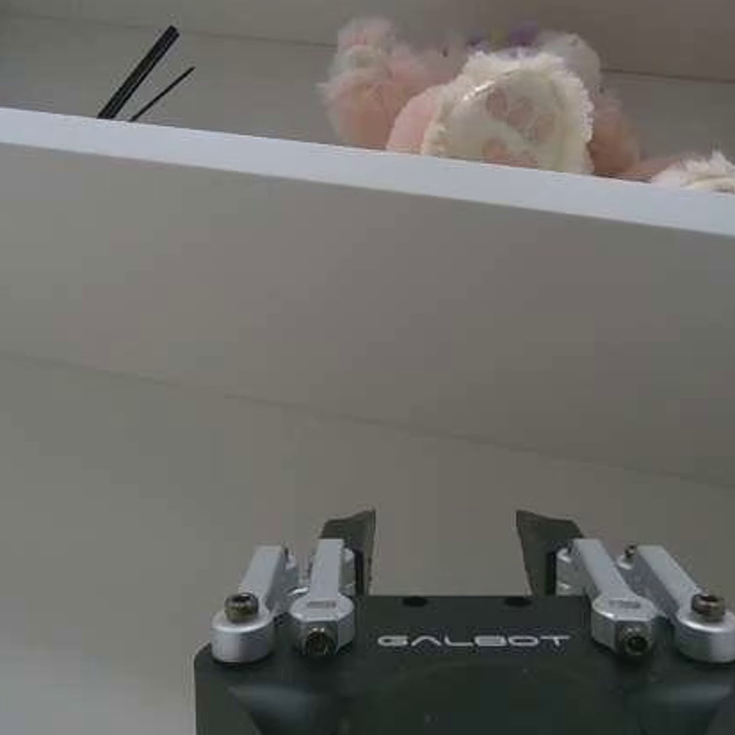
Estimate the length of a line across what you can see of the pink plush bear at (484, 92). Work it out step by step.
True span ≈ 17.4 cm
Endpoints: (329, 75), (619, 108)
Span in the image = √((619 - 329)² + (108 - 75)²) = 292 px
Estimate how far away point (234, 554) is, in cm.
41.7
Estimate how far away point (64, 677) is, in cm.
39.5
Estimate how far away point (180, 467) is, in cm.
44.3
